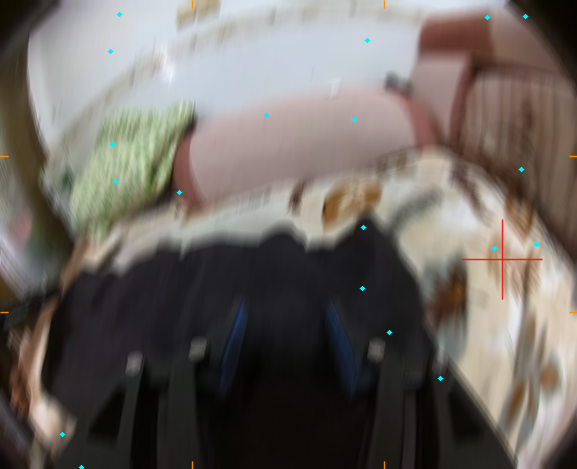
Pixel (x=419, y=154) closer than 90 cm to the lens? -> Yes
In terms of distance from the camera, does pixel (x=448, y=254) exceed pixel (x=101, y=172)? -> No
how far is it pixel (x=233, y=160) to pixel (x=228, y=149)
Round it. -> I'd say 4 cm.
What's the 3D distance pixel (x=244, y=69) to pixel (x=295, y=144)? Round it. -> I get 42 cm.
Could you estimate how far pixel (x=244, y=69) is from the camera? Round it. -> That's 59 cm.
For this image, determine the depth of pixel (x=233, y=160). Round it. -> I'd estimate 54 cm.
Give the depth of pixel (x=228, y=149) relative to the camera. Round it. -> Estimated at 53 cm.
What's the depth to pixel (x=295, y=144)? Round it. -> 51 cm, roughly.
